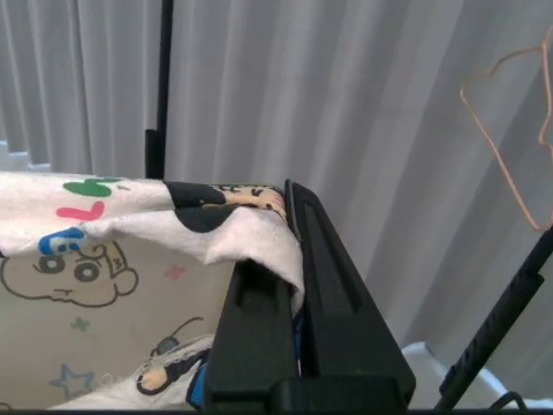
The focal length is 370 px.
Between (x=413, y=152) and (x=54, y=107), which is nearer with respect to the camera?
(x=413, y=152)

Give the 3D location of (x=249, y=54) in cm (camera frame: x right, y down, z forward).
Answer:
(-9.0, -50.2, 121.4)

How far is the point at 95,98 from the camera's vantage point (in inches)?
59.74

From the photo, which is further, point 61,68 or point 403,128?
point 61,68

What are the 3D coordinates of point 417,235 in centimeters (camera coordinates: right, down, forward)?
(44.9, 9.0, 121.3)

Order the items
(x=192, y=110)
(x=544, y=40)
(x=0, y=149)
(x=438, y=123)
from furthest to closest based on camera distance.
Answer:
(x=0, y=149), (x=192, y=110), (x=438, y=123), (x=544, y=40)

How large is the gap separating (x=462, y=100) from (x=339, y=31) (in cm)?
39.0

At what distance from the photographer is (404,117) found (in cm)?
109.8

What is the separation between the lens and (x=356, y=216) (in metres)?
1.282

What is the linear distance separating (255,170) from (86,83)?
0.818 metres

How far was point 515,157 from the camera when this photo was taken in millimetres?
1008

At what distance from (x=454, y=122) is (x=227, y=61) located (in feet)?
2.388

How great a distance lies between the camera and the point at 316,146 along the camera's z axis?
1248 millimetres

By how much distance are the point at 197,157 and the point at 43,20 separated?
879 mm

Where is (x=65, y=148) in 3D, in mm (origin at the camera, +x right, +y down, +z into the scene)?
(-1039, -292, 1748)

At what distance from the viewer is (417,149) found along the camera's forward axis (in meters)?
1.117

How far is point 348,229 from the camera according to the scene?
4.310 ft

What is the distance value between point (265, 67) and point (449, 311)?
1011 mm

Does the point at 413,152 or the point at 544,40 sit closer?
the point at 544,40

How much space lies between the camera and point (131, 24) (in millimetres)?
1317

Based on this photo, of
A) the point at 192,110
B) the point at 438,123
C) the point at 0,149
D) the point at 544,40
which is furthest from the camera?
the point at 0,149

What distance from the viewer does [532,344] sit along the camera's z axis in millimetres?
1196

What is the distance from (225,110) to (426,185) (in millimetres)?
722
